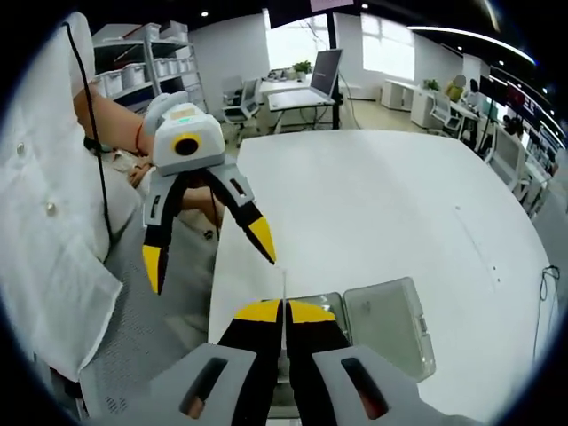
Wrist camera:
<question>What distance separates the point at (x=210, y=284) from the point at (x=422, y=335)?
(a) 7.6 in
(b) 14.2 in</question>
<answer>(b)</answer>
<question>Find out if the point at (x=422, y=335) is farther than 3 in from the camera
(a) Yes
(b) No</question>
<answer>(a)</answer>
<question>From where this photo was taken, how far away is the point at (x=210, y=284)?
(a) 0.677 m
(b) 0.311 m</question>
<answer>(b)</answer>
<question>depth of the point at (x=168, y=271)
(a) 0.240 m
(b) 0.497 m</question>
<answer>(a)</answer>
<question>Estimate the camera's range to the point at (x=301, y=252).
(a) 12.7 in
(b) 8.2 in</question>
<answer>(a)</answer>
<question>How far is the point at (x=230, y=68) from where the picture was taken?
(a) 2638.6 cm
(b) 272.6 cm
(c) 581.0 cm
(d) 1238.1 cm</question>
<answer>(b)</answer>
